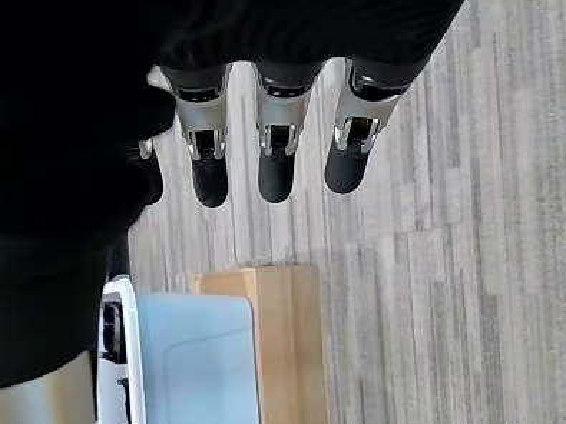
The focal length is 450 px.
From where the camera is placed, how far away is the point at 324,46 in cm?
8.6

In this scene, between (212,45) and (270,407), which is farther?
(270,407)

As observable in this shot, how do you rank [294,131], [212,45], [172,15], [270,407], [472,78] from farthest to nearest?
[270,407]
[472,78]
[294,131]
[212,45]
[172,15]

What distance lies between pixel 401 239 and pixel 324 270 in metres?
0.20

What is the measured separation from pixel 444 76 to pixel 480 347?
16.01 inches

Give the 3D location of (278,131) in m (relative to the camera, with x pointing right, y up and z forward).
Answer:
(-0.002, 0.028, 0.166)

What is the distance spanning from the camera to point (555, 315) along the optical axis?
0.60m

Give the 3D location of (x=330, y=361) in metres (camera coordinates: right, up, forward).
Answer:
(0.099, -0.313, 0.920)

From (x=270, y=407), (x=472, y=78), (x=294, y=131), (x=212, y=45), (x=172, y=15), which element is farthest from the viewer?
(x=270, y=407)

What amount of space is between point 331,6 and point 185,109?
3.02 inches

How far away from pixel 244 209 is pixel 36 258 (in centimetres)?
114.2

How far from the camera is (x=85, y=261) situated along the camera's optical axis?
0.06 meters

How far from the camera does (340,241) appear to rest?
2.955ft

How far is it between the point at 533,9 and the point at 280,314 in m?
0.66

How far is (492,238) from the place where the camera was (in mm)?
663

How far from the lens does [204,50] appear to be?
8.3 centimetres

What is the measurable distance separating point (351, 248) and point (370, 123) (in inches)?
29.29

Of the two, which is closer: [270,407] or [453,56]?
[453,56]

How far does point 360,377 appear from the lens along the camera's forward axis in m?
0.86

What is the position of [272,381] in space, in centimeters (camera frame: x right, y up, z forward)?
(-2.1, -36.9, 94.5)

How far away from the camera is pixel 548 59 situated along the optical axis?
60.6 cm

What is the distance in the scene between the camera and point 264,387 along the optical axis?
93.4 cm

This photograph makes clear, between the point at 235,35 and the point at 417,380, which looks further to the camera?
the point at 417,380
